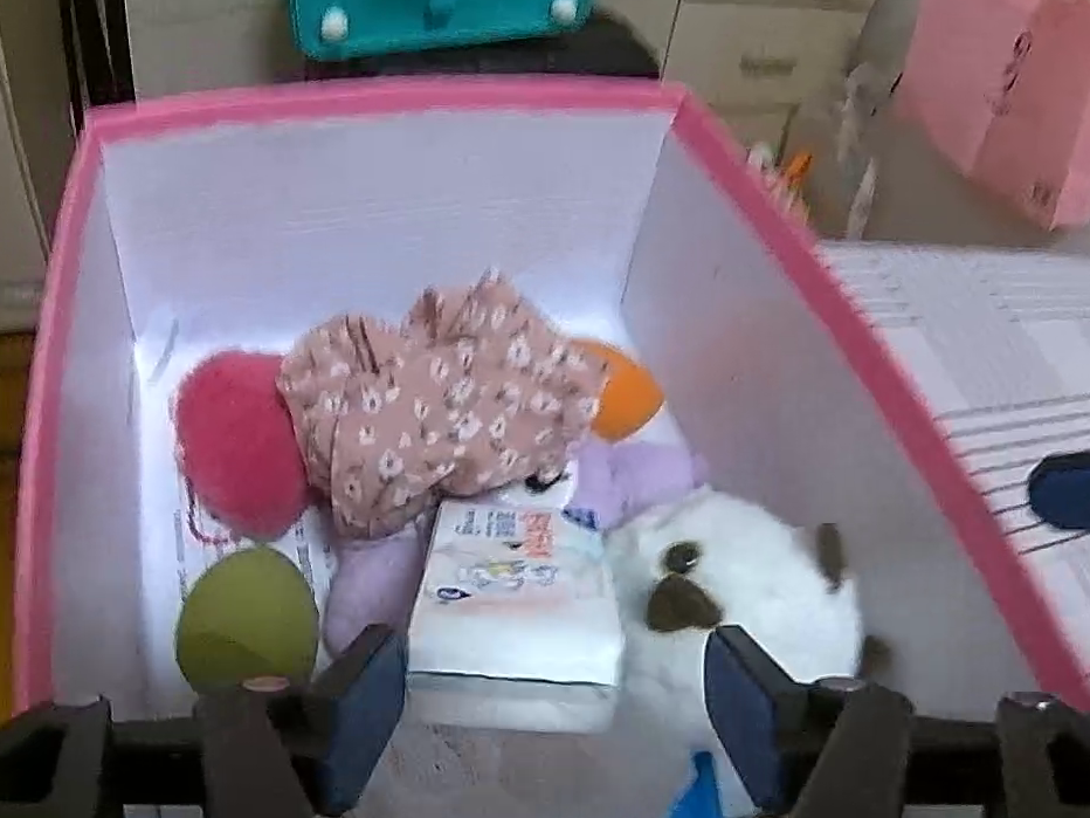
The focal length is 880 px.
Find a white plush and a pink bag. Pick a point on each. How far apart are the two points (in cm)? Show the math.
White plush: at (759, 570), depth ≈ 20.6 cm
Pink bag: at (1013, 80), depth ≈ 87.3 cm
Difference across the image ≈ 68.6 cm
Depth difference = 87.3 - 20.6 = 66.7 cm
Straight-line distance = √(difference across the image² + depth difference²) = √(68.6² + 66.7²) = 95.7 cm
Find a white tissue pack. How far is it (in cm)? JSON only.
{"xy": [512, 645], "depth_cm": 15.8}
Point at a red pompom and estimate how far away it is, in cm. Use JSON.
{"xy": [240, 454], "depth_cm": 25.3}
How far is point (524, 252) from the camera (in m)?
0.328
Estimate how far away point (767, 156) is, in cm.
129.3
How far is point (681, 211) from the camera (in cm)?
30.0
